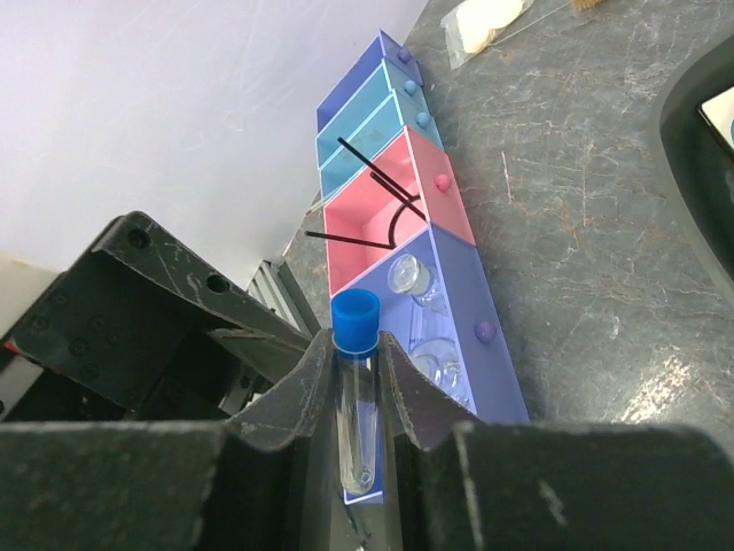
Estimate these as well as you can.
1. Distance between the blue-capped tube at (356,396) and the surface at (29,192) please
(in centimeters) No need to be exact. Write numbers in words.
seventy-seven centimetres
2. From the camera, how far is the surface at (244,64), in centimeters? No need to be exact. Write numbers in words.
seventy-two centimetres
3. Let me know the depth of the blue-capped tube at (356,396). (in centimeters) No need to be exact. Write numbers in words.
thirteen centimetres
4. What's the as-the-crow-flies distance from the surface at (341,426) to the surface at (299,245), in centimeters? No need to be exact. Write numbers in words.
seventy centimetres
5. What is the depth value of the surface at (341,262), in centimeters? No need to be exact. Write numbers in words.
fifty-eight centimetres
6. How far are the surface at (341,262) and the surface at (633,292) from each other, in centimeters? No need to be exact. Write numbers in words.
thirty-four centimetres
